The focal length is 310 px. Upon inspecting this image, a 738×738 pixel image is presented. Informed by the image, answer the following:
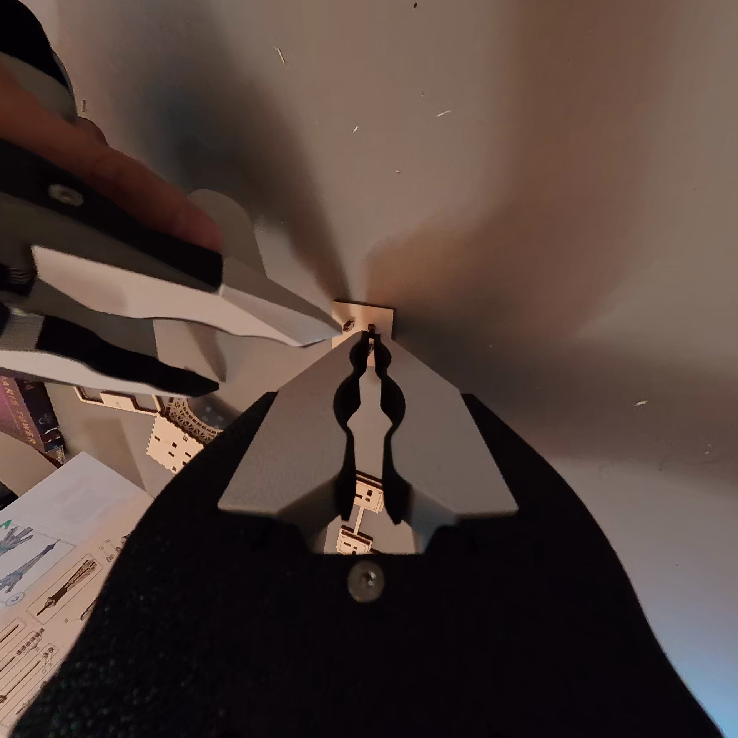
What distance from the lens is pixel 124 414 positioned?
0.259 m

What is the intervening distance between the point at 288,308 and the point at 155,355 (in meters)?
0.101

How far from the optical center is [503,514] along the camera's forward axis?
0.210 feet

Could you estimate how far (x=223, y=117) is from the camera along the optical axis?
0.452ft

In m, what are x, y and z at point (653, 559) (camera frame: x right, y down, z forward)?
(0.152, 0.102, 0.165)

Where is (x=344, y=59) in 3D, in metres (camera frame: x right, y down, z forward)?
(-0.009, -0.116, 0.116)

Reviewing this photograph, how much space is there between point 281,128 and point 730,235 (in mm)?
172

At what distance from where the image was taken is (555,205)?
0.116 meters

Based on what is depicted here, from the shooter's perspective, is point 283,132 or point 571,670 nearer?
point 571,670

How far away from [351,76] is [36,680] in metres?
0.449

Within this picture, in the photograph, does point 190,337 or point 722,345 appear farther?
point 190,337

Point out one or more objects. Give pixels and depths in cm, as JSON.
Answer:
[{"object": "small square wooden plate", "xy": [365, 315], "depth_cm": 15.4}, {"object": "box", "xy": [24, 415], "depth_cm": 27.9}, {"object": "instruction sheet", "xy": [44, 559], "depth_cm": 24.8}]

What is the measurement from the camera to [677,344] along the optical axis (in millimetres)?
122

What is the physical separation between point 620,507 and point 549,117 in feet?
0.588

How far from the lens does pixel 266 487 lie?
6.9cm

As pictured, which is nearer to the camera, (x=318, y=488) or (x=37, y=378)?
(x=318, y=488)

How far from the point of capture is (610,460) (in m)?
0.150

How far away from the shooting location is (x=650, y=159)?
10.3 cm
